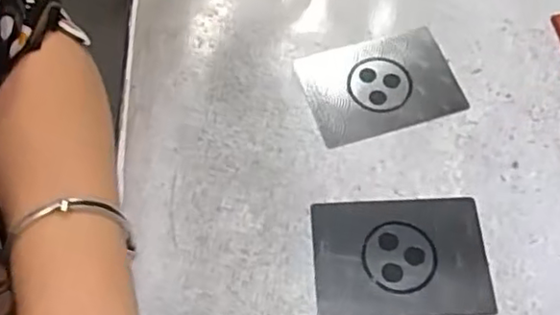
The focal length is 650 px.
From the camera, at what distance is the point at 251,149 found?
36.7cm

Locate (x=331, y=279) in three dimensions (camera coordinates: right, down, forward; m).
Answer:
(0.026, 0.062, 0.332)

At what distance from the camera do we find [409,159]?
1.188ft

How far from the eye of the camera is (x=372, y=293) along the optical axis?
328 millimetres

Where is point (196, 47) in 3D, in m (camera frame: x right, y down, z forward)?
(-0.053, -0.070, 0.407)

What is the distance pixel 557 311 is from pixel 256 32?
0.23 m

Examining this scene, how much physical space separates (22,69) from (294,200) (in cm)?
15.5

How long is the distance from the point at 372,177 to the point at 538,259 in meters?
0.09

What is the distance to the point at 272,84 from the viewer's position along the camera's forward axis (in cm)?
38.7

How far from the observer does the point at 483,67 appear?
15.34 inches

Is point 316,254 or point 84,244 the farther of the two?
point 316,254

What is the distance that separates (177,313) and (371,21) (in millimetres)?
212

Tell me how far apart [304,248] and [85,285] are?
0.374 feet

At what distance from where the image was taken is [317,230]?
1.127ft

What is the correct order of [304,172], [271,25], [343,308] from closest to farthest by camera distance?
[343,308] < [304,172] < [271,25]

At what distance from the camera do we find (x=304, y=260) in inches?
13.26

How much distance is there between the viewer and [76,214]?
0.963 feet

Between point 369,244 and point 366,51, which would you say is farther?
point 366,51

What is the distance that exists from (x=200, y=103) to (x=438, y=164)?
14.1 cm

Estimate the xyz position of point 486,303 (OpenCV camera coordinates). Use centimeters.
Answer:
(10.1, 7.2, 32.4)

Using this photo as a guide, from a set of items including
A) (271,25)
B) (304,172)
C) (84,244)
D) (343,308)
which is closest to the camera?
(84,244)

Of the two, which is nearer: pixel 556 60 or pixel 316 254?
pixel 316 254

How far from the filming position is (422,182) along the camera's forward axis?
35.4cm
